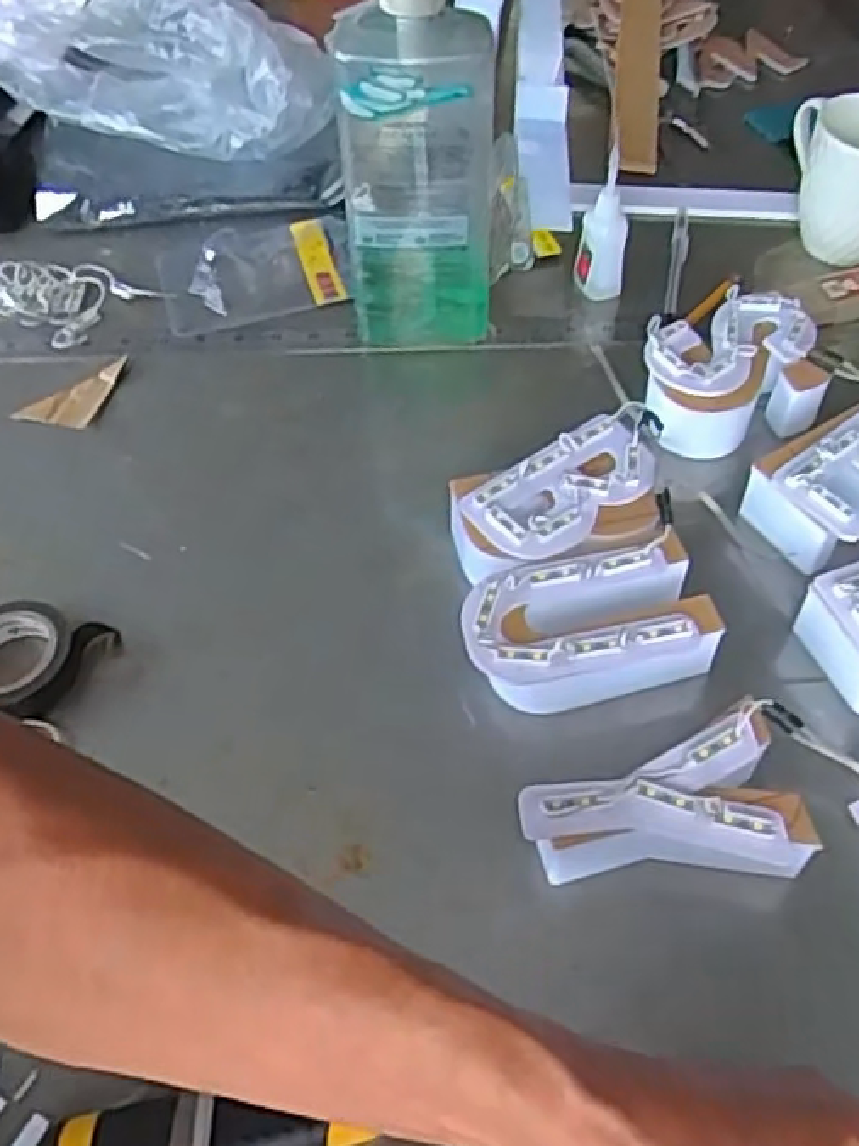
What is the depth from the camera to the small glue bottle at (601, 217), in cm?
68.9
